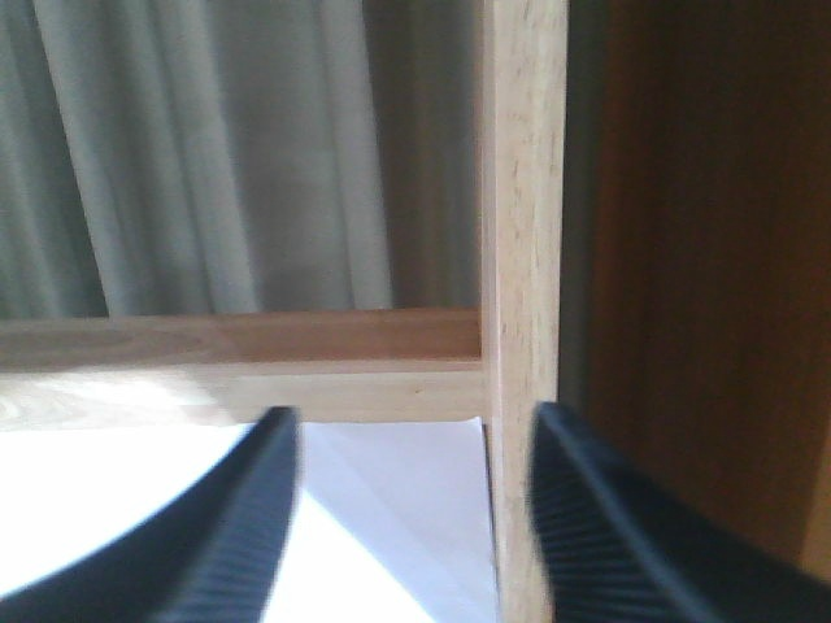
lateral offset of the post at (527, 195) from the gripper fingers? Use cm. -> Right by 3.0 cm
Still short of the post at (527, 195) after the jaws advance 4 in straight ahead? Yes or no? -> No
